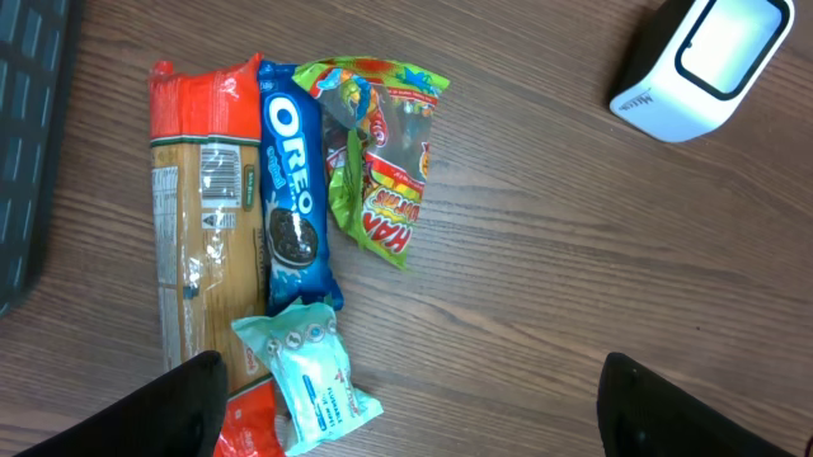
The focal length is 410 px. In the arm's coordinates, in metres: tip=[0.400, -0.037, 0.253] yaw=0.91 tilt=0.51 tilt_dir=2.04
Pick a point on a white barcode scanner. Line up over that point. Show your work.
White barcode scanner: pixel (709, 43)
Where the gripper would land: (333, 269)
Offset right in the image: about 0.302 m
Offset up in the image: about 0.194 m
Image right, in the arm's axes = (cos(yaw), sin(yaw)) = (cos(0.91), sin(0.91)) = (0.614, 0.790)
Image up, in the arm's axes = (-sin(yaw), cos(yaw)) = (-0.790, 0.614)
Move = offset right * image right + offset up * image up = 0.302 * (0.614, 0.790) + 0.194 * (-0.790, 0.614) = (0.032, 0.358) m
Goal = tip + move = (0.400, -0.037) + (0.032, 0.358) = (0.432, 0.321) m
Distance to move = sqrt(0.032^2 + 0.358^2) = 0.359 m
Lined up before the move (within 0.02 m)? 0.359 >= 0.02, so no
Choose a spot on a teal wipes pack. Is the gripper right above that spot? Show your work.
Teal wipes pack: pixel (295, 343)
Where the gripper would land: (333, 269)
Offset right in the image: about -0.029 m
Offset up in the image: about -0.048 m
Image right, in the arm's axes = (cos(yaw), sin(yaw)) = (cos(0.91), sin(0.91)) = (0.614, 0.790)
Image up, in the arm's axes = (-sin(yaw), cos(yaw)) = (-0.790, 0.614)
Move = offset right * image right + offset up * image up = -0.029 * (0.614, 0.790) + (-0.048) * (-0.790, 0.614) = (0.020, -0.052) m
Goal = tip + move = (0.400, -0.037) + (0.020, -0.052) = (0.420, -0.089) m
Distance to move = sqrt(0.020^2 + (-0.052)^2) = 0.056 m
Lined up (within 0.02 m)? 0.056 >= 0.02, so no
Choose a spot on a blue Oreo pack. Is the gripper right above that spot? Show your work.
Blue Oreo pack: pixel (292, 182)
Where the gripper would land: (333, 269)
Offset right in the image: about -0.033 m
Offset up in the image: about 0.068 m
Image right, in the arm's axes = (cos(yaw), sin(yaw)) = (cos(0.91), sin(0.91)) = (0.614, 0.790)
Image up, in the arm's axes = (-sin(yaw), cos(yaw)) = (-0.790, 0.614)
Move = offset right * image right + offset up * image up = -0.033 * (0.614, 0.790) + 0.068 * (-0.790, 0.614) = (-0.074, 0.016) m
Goal = tip + move = (0.400, -0.037) + (-0.074, 0.016) = (0.326, -0.021) m
Distance to move = sqrt((-0.074)^2 + 0.016^2) = 0.076 m
Lined up (within 0.02 m)? 0.076 >= 0.02, so no
